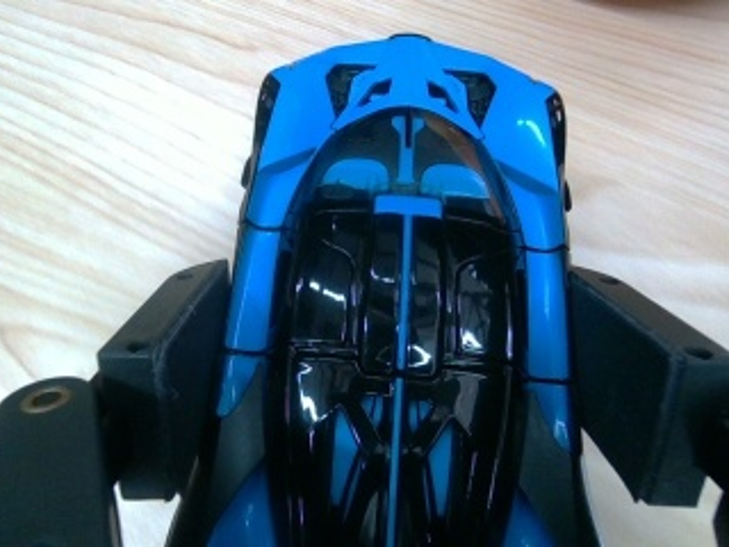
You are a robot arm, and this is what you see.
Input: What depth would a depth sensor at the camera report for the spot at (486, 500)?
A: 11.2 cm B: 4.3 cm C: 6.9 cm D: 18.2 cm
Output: C: 6.9 cm
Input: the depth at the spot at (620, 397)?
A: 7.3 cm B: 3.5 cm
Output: A: 7.3 cm
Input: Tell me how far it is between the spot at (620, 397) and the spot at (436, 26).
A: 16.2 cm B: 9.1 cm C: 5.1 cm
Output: A: 16.2 cm
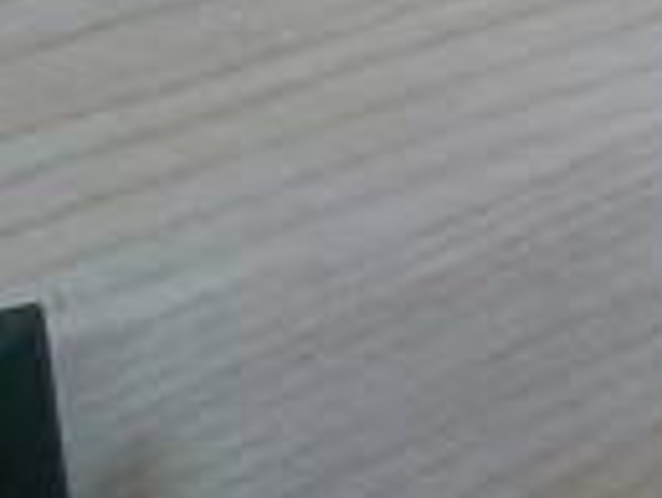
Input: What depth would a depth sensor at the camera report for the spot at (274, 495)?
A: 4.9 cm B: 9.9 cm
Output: B: 9.9 cm
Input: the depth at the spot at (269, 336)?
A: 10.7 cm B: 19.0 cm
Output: A: 10.7 cm
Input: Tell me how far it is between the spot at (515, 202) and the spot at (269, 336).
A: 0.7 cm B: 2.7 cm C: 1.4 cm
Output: B: 2.7 cm
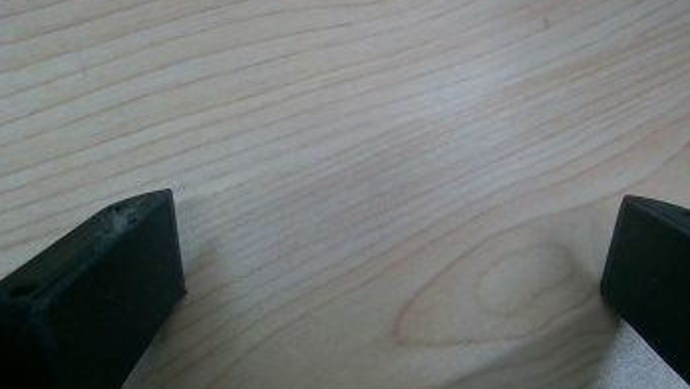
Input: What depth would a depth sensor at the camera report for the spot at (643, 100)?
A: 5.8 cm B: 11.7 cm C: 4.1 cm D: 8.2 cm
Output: B: 11.7 cm
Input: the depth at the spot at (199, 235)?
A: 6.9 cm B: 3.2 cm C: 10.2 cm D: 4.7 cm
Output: C: 10.2 cm
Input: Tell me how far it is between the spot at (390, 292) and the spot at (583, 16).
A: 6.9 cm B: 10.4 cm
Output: B: 10.4 cm
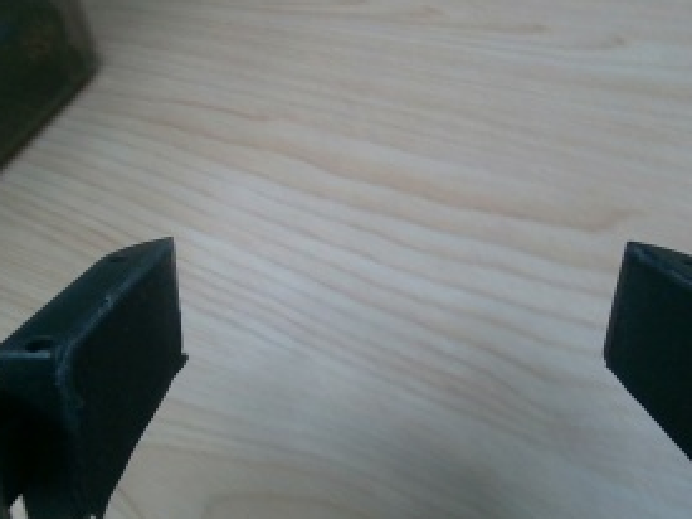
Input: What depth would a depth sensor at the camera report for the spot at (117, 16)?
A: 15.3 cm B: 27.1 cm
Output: B: 27.1 cm
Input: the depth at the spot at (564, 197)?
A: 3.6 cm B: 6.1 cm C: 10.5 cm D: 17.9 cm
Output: D: 17.9 cm
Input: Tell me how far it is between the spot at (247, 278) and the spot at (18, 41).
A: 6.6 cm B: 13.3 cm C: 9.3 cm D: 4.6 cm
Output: B: 13.3 cm
